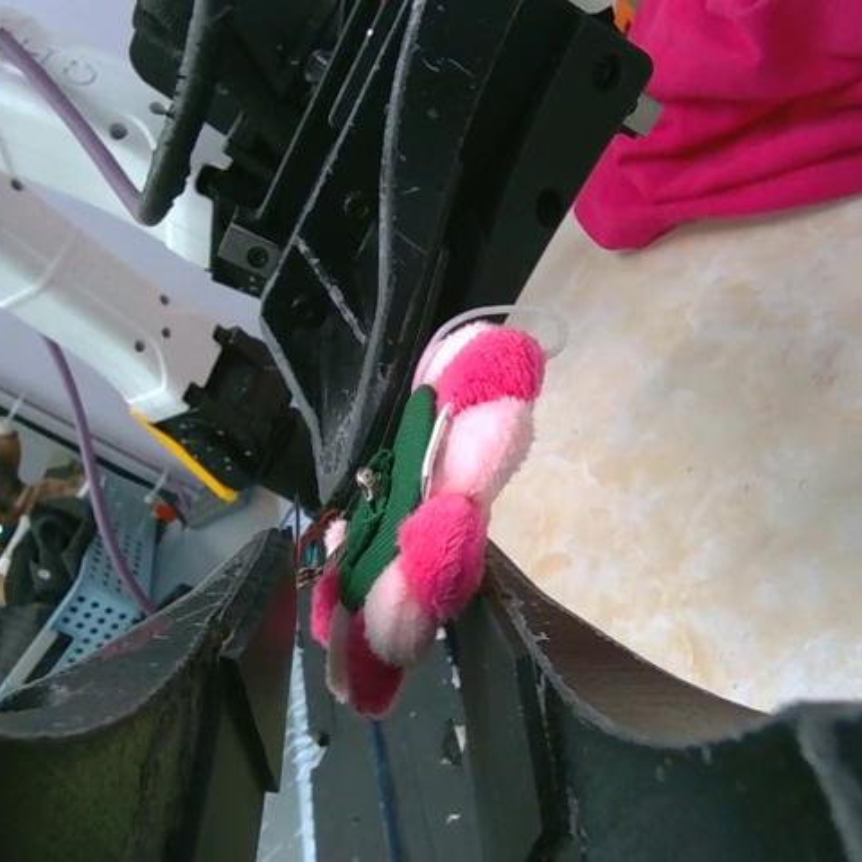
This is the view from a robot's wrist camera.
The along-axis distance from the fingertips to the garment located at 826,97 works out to 9 inches.
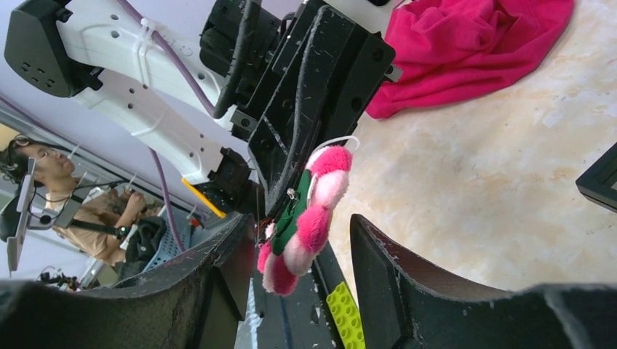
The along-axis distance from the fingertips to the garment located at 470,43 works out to 9 inches.
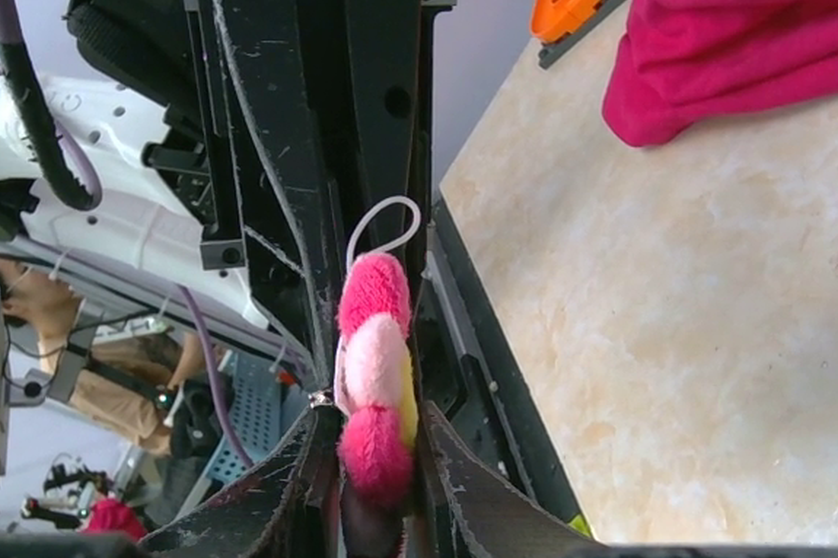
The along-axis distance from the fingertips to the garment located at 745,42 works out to 10 inches.
